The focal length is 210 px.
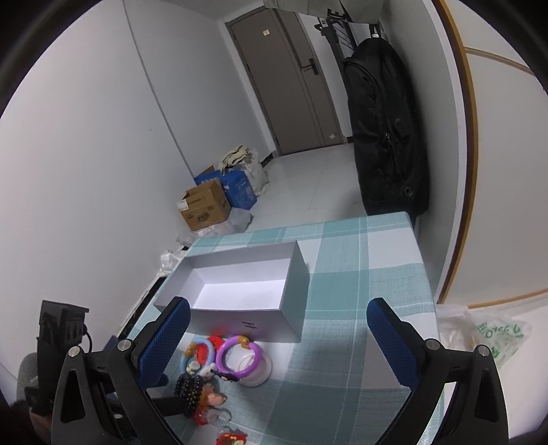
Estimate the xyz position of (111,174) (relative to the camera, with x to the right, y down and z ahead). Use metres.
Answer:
(-0.897, -0.338, 0.822)

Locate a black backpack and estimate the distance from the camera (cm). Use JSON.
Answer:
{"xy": [387, 137], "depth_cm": 32.7}

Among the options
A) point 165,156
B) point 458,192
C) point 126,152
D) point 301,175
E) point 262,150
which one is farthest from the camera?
point 262,150

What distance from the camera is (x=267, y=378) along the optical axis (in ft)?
0.575

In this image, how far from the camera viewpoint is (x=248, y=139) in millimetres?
2094

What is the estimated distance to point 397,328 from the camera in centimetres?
7.2

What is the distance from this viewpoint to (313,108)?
2058 mm

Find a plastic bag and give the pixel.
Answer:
(489, 335)

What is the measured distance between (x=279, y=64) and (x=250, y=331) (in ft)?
8.498

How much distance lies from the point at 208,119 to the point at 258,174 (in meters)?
0.664

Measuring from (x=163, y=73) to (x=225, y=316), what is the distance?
67.54 inches

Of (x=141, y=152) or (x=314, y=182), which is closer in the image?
(x=141, y=152)

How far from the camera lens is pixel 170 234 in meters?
1.198

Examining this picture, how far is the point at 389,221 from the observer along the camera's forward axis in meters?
0.299

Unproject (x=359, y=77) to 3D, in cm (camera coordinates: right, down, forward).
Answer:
(14.6, -29.6, 28.6)

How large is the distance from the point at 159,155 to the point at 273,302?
4.228 ft

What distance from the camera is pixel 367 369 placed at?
15.0 centimetres

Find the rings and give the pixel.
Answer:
(236, 356)

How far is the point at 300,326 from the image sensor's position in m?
0.208

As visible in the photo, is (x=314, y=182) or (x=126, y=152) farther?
(x=314, y=182)
